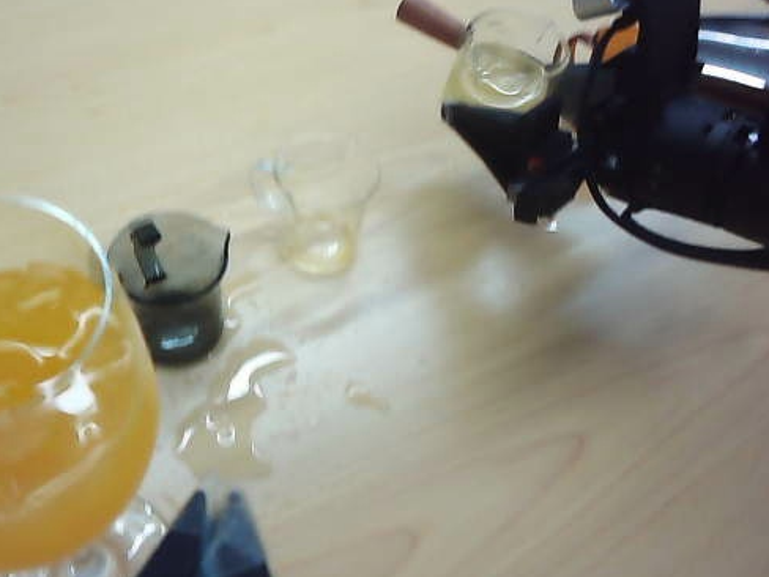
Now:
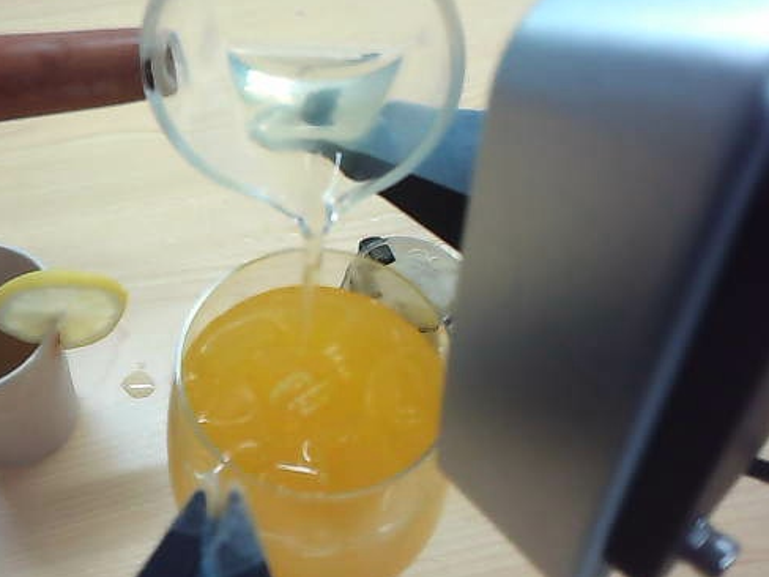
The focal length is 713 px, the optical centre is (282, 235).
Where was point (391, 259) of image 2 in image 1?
[155, 237]
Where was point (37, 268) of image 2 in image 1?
out of view
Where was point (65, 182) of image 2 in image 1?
out of view
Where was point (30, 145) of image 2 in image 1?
out of view
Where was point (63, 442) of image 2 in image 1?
out of view
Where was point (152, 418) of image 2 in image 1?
out of view
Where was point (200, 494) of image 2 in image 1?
on the gripper
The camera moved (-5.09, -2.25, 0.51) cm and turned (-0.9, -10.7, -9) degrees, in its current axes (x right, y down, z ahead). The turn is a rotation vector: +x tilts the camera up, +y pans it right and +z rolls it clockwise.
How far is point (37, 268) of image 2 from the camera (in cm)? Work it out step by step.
Match in image 1: out of view, so can't triangulate
Estimated depth ≈ 31.2 cm
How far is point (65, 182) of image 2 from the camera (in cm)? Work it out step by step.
Match in image 1: out of view, so can't triangulate
Estimated depth ≈ 47.7 cm
